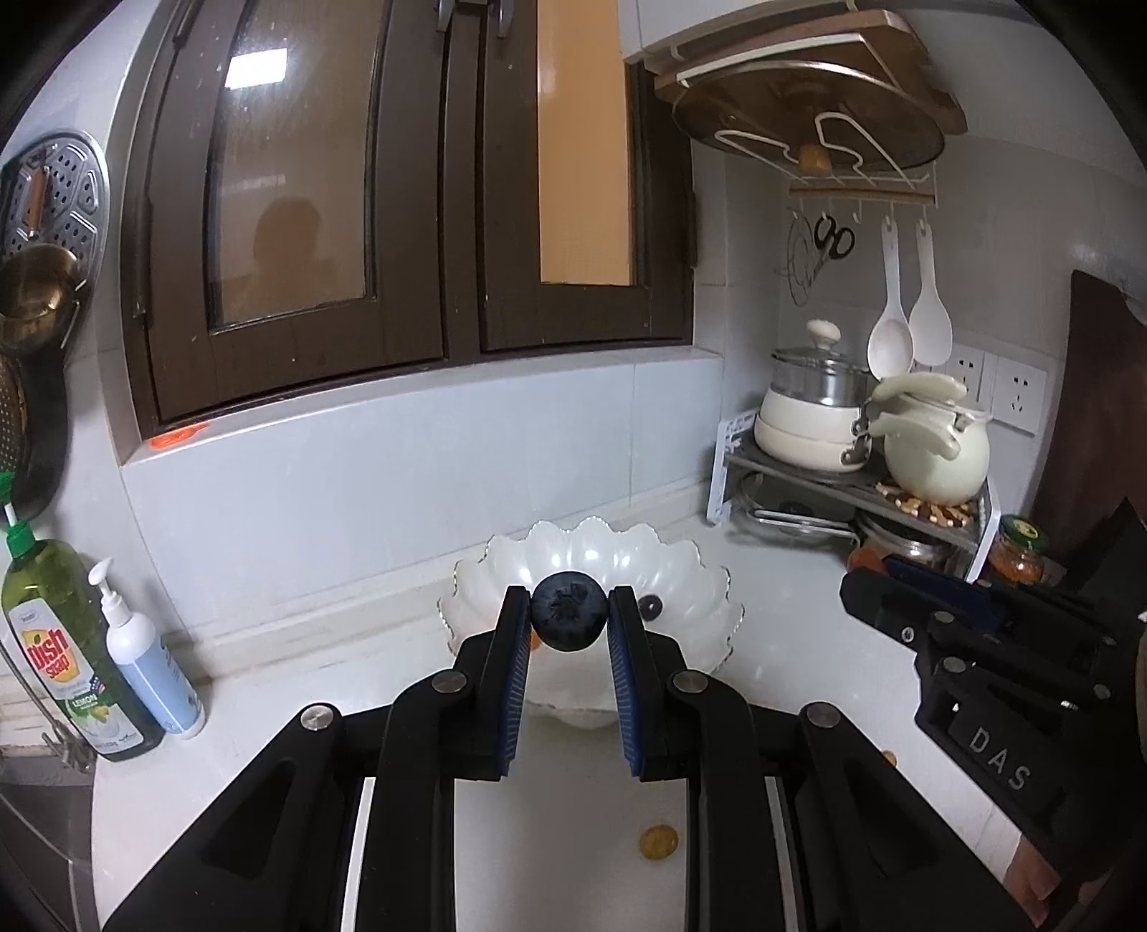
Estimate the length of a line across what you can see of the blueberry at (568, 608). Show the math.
Actual size ≈ 2.2 cm
Opposite edges: (568, 571), (568, 651)
Size in pixels = 651 − 571 = 80 px
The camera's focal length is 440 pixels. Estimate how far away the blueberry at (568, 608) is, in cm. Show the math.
Depth = focal length × actual size / size in pixels = 440 × 2.2 / 80 = 12.1 cm
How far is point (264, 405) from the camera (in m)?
0.366
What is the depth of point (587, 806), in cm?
26.9
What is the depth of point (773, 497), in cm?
67.5
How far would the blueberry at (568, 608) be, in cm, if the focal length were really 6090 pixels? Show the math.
Depth = focal length × actual size / size in pixels = 6090 × 2.2 / 80 = 167.5 cm
